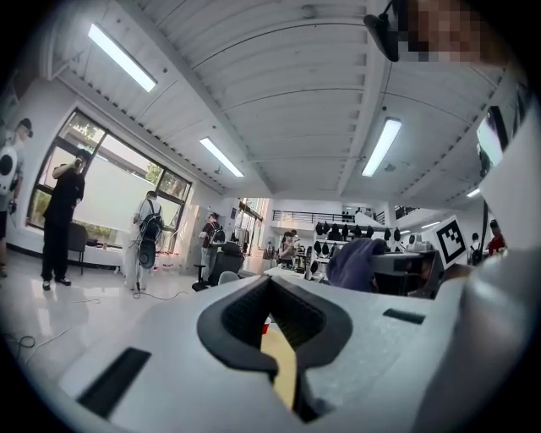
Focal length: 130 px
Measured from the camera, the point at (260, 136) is 2.03 m away.
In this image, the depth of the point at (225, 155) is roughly 2.10 m.
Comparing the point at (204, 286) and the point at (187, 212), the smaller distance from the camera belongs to the point at (204, 286).
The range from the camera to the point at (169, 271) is 2.54 m.
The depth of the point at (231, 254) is 2.19 m.
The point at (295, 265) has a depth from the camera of 2.36 m.
